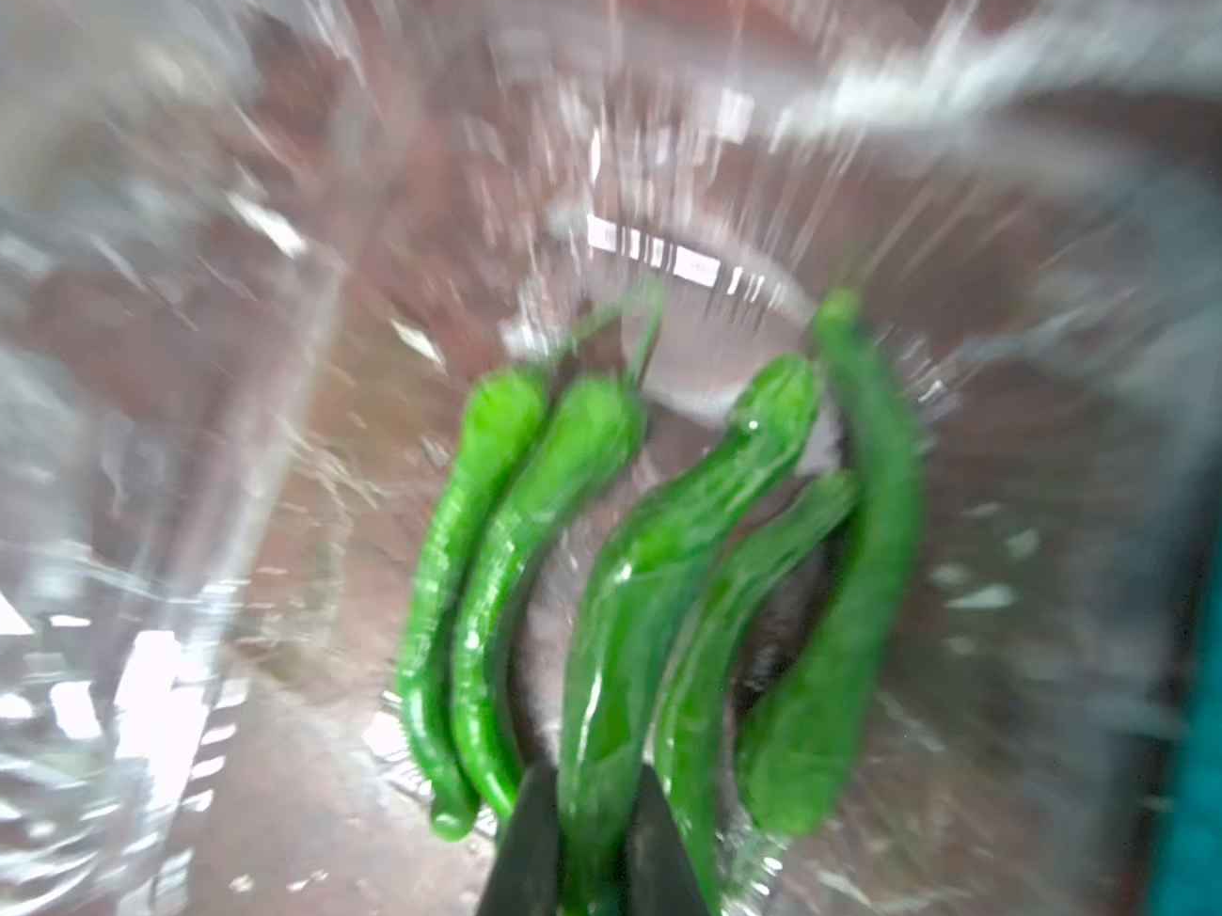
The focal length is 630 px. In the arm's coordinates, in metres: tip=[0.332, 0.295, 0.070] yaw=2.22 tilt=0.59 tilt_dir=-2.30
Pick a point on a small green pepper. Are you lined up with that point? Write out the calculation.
Small green pepper: at (687, 732)
Spot straight below the gripper: (590, 797)
Offset right in the image: about 0.015 m
Offset up in the image: about -0.001 m
Image right, in the arm's axes = (cos(yaw), sin(yaw)) = (cos(2.22), sin(2.22)) = (-0.605, 0.797)
Image up, in the arm's axes = (-sin(yaw), cos(yaw)) = (-0.797, -0.605)
Move = offset right * image right + offset up * image up = 0.015 * (-0.605, 0.797) + (-0.001) * (-0.797, -0.605) = (-0.008, 0.013) m
New position = tip + move = (0.332, 0.295) + (-0.008, 0.013) = (0.324, 0.308) m
Distance to move = sqrt((-0.008)^2 + 0.013^2) = 0.015 m
Lined up (within 0.02 m)? 0.015 < 0.02, so yes
